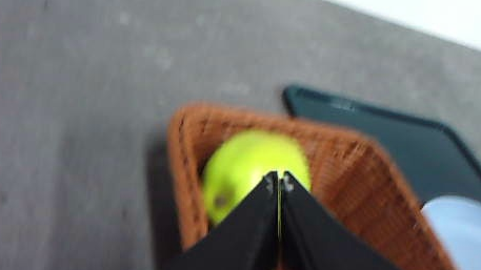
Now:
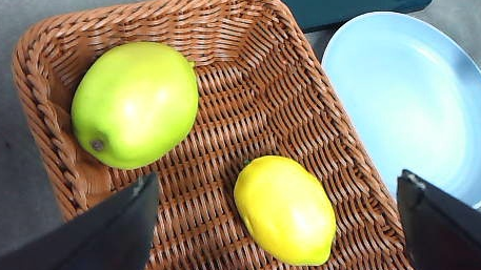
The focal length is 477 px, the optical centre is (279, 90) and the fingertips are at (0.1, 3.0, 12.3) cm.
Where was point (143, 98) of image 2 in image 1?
[268, 164]
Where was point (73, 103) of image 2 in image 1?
[206, 164]
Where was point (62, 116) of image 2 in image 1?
[196, 172]
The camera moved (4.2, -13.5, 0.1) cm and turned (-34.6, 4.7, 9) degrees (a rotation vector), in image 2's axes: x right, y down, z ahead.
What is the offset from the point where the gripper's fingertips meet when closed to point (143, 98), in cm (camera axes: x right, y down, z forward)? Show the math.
Same point in image 1: (268, 164)
Lens distortion: small
Corrected for the turn = (268, 164) rotated by (34.6, -4.7, -9) degrees = (213, -135)
Disparity in y = -135 - 98 = -233 px
Pixels from centre = -135 - 90 = -225 px
Depth = (focal length · move down - pixels from centre · move ahead) / disparity = (477 · (-13.5) - (-225) · 0.1) / (-233) = (-6439.5 - (-22.5)) / (-233) = -6417 / (-233) = 27.5 cm
Right of the camera = (x - centre x) · depth / focal length = (143 - 279) · 27.5 / 477 = -7.8 cm
Down from the camera = (y - centre y) · depth / focal length = (98 - 90) · 27.5 / 477 = 0.5 cm
From the fingertips = (right, down, depth) - fingertips = (-7.8, 0.5, 27.5) - (0.1, 3.0, 12.3) = (-7.9, -2.5, 15.2) cm
Between the fingers? no
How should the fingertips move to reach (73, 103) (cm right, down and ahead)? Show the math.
Same point in image 1: (206, 164)
Lens distortion: small
Corrected for the turn = (206, 164) rotated by (34.6, -4.7, -9) degrees = (145, -124)
Disparity in y = -124 - 103 = -227 px
Pixels from centre = -124 - 90 = -214 px
Depth = (focal length · move down - pixels from centre · move ahead) / disparity = (477 · (-13.5) - (-214) · 0.1) / (-227) = (-6439.5 - (-21.4)) / (-227) = -6418.1 / (-227) = 28.3 cm
Right of the camera = (x - centre x) · depth / focal length = (73 - 279) · 28.3 / 477 = -12.2 cm
Down from the camera = (y - centre y) · depth / focal length = (103 - 90) · 28.3 / 477 = 0.8 cm
From the fingertips = (right, down, depth) - fingertips = (-12.2, 0.8, 28.3) - (0.1, 3.0, 12.3) = (-12.3, -2.2, 16.0) cm
Between the fingers? no
